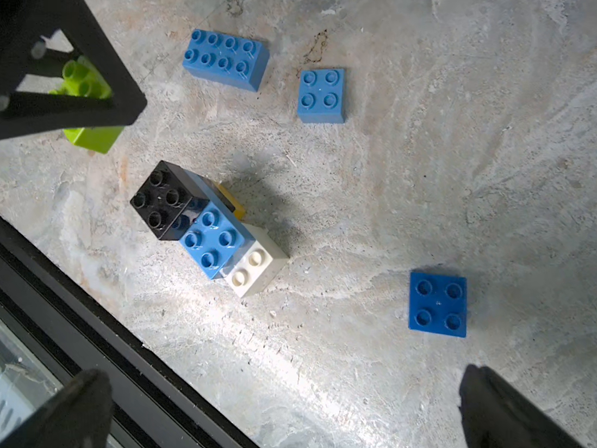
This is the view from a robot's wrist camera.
### how wide the dark blue square at (439, 305) is? Answer in a sentence.
My estimate is 3 cm.

### So how far away from us is the dark blue square at (439, 305) in this picture? Tell me briefly.
About 22 cm from the camera.

